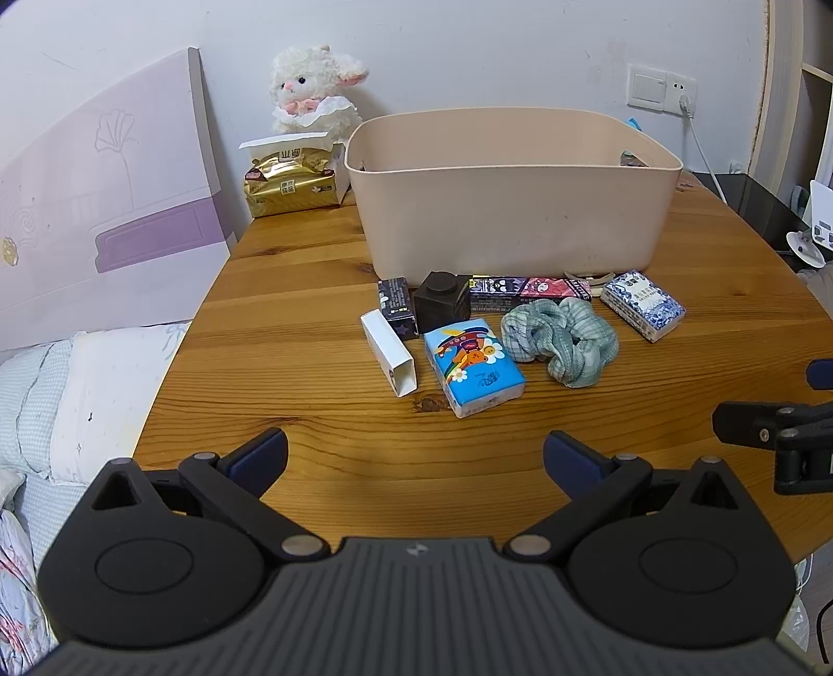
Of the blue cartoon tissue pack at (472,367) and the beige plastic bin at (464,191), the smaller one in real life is the blue cartoon tissue pack.
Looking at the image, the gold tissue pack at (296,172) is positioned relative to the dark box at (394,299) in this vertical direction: up.
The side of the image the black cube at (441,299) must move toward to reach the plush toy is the left.
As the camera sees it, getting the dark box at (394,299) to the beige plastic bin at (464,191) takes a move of 51 millimeters to the right, 74 millimeters up and 42 millimeters back.
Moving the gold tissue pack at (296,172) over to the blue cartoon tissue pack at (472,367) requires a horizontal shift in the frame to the right.
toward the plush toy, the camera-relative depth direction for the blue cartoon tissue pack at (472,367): farther
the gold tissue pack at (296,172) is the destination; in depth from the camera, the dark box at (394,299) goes farther
